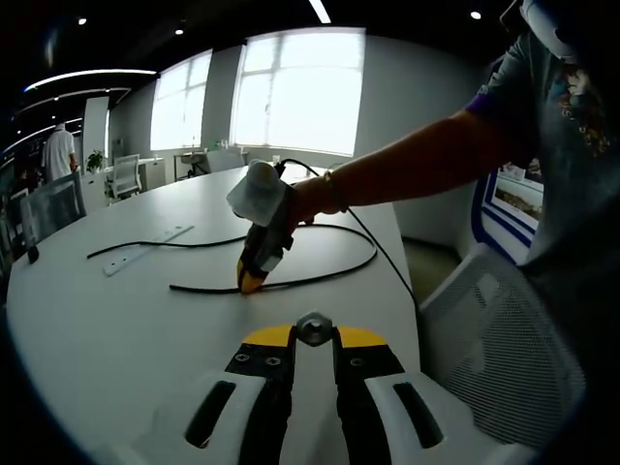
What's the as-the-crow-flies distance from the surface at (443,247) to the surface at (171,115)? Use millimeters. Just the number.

5355

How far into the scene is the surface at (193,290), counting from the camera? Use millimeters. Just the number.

297

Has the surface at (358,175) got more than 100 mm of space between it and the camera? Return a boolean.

true

